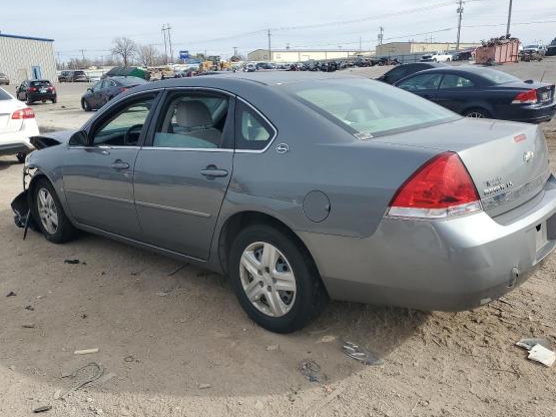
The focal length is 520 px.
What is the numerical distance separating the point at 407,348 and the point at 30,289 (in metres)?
3.04

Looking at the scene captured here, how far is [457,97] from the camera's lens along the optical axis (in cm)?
1011

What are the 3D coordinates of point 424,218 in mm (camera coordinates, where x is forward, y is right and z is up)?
(2548, 717, -46)

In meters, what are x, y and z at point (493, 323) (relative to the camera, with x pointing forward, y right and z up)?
(3.33, 1.37, -0.73)

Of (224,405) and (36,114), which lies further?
(36,114)

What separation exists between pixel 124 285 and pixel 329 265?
207cm

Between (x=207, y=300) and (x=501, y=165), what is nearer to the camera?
(x=501, y=165)

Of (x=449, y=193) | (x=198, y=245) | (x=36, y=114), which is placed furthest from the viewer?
(x=36, y=114)

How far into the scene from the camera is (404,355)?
306 cm

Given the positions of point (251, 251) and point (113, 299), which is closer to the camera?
point (251, 251)

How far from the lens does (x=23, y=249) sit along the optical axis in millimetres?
5191

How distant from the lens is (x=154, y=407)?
2727 millimetres

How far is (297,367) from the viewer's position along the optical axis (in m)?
3.01

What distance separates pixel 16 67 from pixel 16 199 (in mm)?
60148

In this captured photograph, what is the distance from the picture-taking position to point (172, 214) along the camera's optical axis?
12.2ft

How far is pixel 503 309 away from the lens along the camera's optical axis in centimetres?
350

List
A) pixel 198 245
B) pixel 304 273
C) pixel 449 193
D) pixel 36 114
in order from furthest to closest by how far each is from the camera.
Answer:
1. pixel 36 114
2. pixel 198 245
3. pixel 304 273
4. pixel 449 193

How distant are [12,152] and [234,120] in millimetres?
7133

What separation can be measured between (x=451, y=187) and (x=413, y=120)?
1010 millimetres

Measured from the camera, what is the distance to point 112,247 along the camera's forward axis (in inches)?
202

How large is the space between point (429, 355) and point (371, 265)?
2.42 ft

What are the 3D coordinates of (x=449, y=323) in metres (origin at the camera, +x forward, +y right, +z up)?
(3.36, 1.10, -0.74)

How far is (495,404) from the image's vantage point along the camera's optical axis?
2600 millimetres
